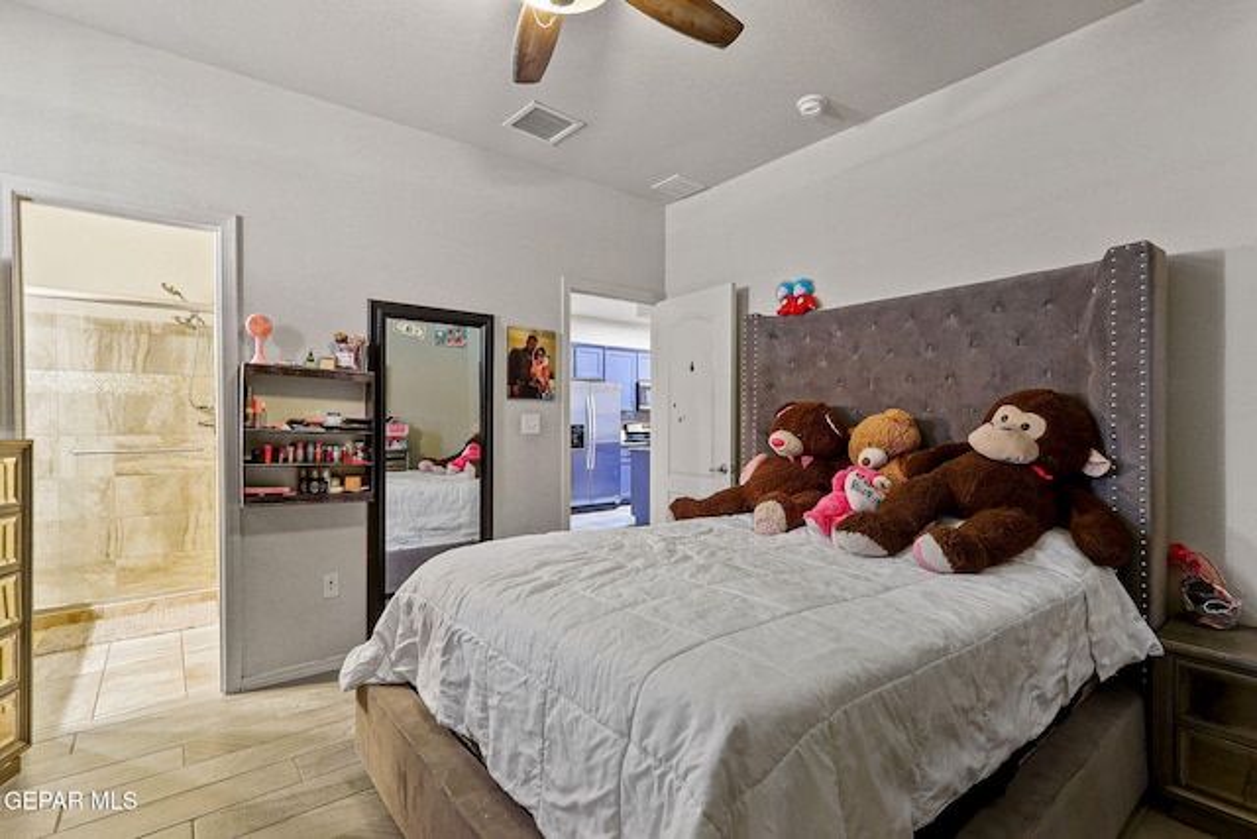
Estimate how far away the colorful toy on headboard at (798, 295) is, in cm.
331.1
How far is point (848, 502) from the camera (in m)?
2.400
